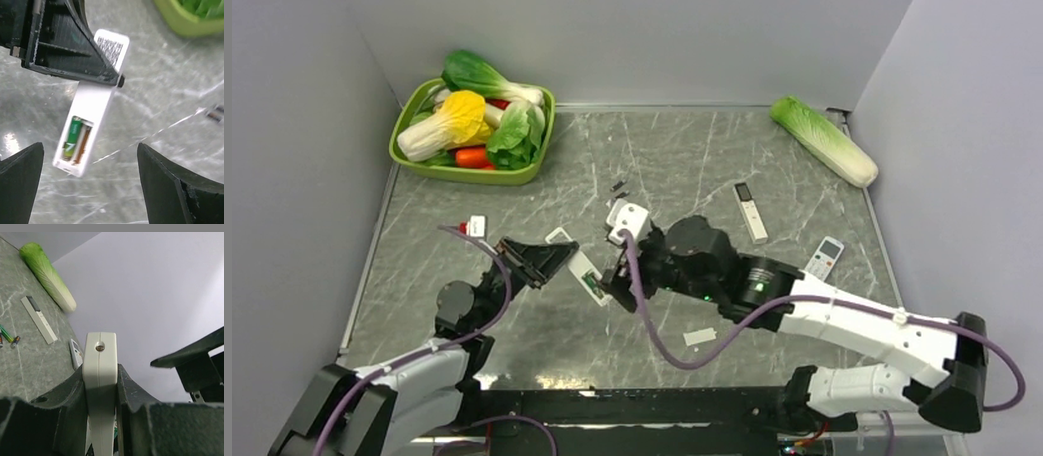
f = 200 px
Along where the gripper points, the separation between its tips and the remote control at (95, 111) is 5.6 centimetres.
